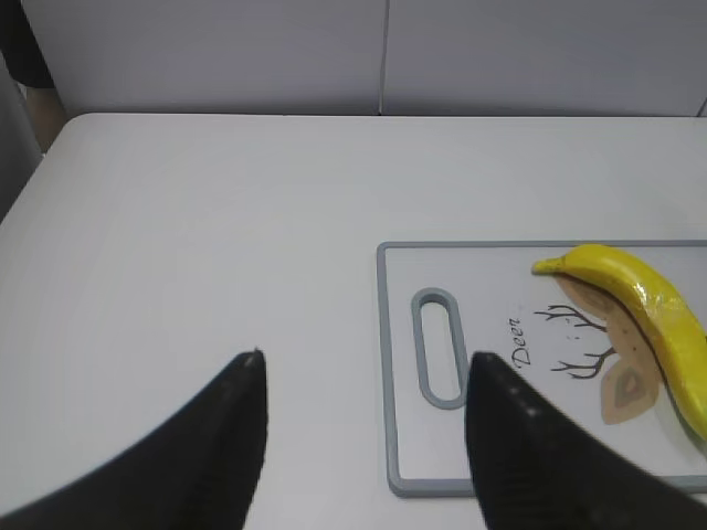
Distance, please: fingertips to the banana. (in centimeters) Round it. 39
